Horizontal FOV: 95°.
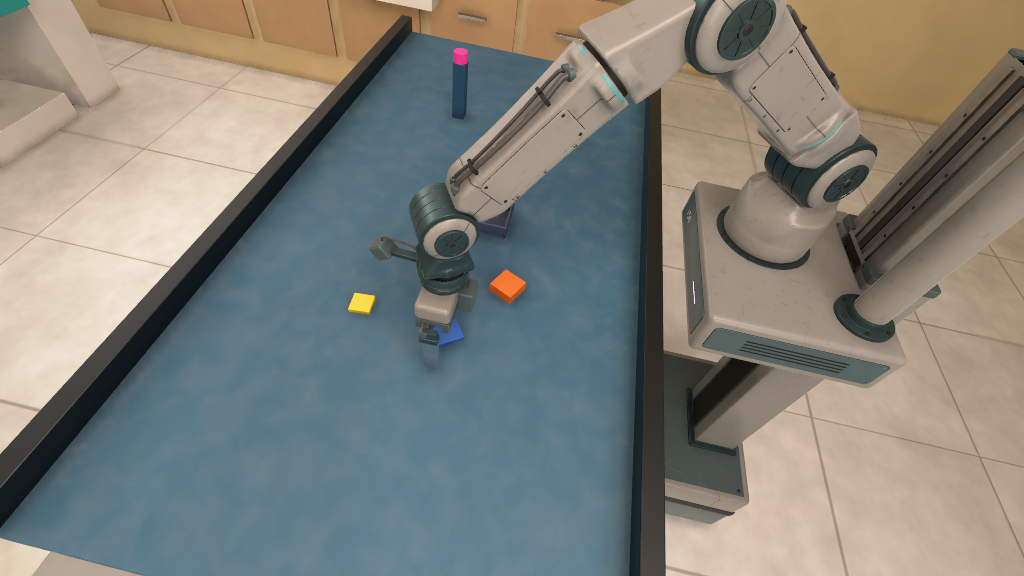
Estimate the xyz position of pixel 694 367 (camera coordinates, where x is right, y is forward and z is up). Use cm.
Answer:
(57.3, 147.5, -25.0)

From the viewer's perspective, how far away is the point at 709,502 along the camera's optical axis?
4.146ft

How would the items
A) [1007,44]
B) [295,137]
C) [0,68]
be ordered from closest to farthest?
[295,137]
[0,68]
[1007,44]

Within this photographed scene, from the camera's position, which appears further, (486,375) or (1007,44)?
(1007,44)

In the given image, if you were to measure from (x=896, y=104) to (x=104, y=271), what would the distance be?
14.937 ft

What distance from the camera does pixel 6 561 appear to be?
117.8 centimetres

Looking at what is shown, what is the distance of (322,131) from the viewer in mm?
993

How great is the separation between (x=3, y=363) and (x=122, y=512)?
151.2cm

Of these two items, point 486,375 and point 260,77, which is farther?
point 260,77

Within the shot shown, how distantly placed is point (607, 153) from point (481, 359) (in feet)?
2.056

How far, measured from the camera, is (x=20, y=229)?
71.87 inches

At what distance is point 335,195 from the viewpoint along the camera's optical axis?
2.949ft

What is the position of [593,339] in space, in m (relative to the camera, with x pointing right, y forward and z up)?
(0.131, 0.756, -0.083)

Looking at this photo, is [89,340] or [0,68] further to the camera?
[0,68]

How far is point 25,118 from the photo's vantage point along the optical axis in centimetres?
206.7

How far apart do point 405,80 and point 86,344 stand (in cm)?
139.8

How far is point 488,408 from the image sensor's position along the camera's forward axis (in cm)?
66.2

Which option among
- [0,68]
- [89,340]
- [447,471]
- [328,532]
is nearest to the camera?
[328,532]

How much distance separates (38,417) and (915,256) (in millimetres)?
1114

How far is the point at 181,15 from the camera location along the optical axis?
2568mm

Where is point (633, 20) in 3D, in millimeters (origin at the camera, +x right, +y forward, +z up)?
(112, 433, 247)

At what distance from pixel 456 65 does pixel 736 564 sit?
5.041ft

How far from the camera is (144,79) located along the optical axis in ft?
8.353
